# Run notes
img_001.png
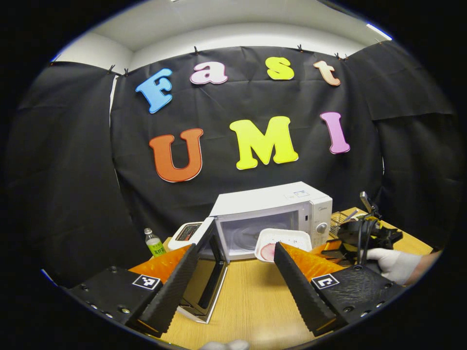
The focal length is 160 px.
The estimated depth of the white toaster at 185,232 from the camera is 19.5 in.
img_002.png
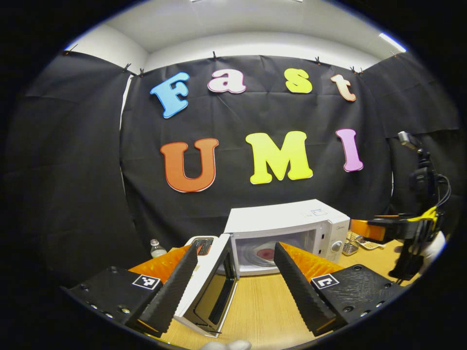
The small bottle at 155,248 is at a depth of 16.2 in.
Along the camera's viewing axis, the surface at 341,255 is 16.8 in out.
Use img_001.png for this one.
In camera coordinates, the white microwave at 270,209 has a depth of 16.5 in.
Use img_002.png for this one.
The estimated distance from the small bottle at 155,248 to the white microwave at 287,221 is 17.1 in.
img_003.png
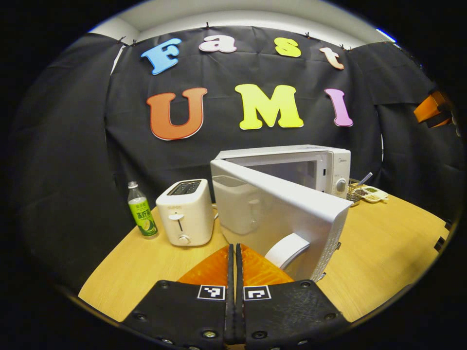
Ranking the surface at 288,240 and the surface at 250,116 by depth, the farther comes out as the surface at 250,116.
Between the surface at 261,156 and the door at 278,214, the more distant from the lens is the surface at 261,156.
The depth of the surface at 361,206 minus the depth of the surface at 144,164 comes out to -8.5 in.
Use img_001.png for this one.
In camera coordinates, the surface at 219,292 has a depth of 12.4 in.
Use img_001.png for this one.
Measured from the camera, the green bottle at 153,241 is 17.6 in away.
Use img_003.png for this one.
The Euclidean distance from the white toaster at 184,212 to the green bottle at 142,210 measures 5.9 in.
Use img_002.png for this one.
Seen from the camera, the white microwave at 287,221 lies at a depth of 16.4 in.
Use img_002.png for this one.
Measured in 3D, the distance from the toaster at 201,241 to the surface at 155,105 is 32.6 in.
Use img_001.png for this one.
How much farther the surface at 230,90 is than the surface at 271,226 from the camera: 4.8 in.
